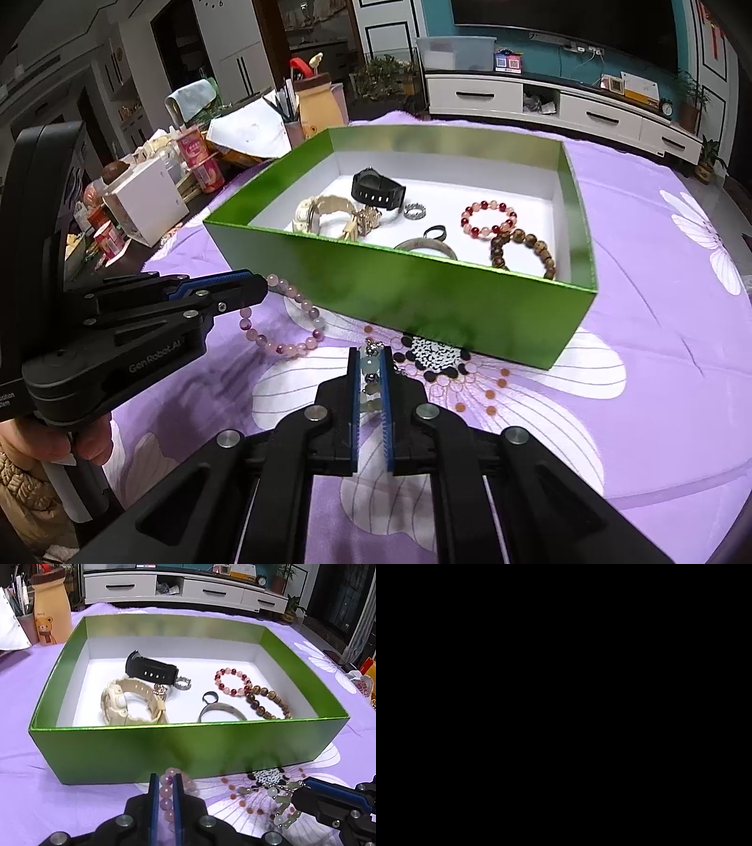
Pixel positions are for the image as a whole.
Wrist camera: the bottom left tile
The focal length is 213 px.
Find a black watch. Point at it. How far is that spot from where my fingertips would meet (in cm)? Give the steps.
Where the fingertips would meet: pixel (163, 781), depth ~ 13.1 cm
Black watch: pixel (151, 668), depth ~ 22.8 cm
Forward = object depth - fingertip depth = 22.8 - 13.1 = 9.7 cm
Right of the fingertips ~ -1.4 cm
Down from the fingertips ~ -9.6 cm
Straight-line distance = sqrt(forward**2 + right**2 + down**2) = sqrt(9.7**2 + (-1.4)**2 + (-9.6)**2) = 13.7 cm
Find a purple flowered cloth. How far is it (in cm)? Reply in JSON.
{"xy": [9, 783], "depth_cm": 15.8}
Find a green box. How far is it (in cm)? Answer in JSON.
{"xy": [189, 745], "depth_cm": 14.3}
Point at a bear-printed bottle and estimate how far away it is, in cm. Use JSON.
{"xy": [52, 610], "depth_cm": 29.1}
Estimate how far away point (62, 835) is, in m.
0.067
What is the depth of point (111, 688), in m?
0.192
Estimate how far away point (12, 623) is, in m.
0.283
